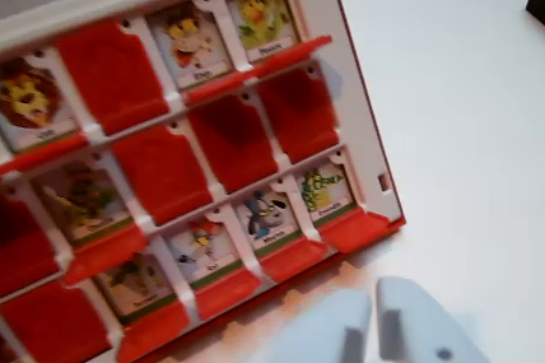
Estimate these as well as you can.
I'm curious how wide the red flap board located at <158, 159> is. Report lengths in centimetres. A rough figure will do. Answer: 3
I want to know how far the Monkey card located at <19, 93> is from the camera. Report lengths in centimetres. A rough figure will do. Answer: 16
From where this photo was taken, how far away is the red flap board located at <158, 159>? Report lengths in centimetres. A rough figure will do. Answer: 18
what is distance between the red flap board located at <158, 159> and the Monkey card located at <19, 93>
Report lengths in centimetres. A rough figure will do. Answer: 5
